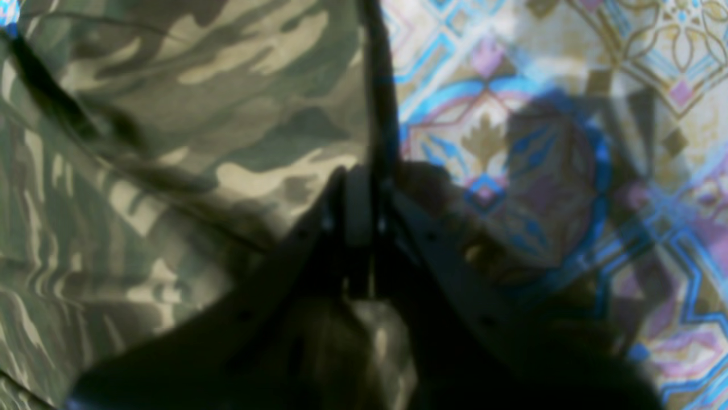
<question>If you measured from the camera, how much farther would pixel column 10, row 28 be than pixel column 630, row 44? Tell me briefly.</question>
<answer>Roughly 1.7 inches.</answer>
<question>Pixel column 719, row 123 is less than 2 inches from camera, true? Yes or no?</question>
<answer>No</answer>
<question>Would you say pixel column 283, row 141 sits under 10 inches away from the camera? Yes or no?</question>
<answer>Yes</answer>
<question>If you stretched a string from pixel column 10, row 28 straight to pixel column 701, row 196, how long would it be? Tell me briefly.</question>
<answer>Roughly 12.1 inches in a straight line.</answer>
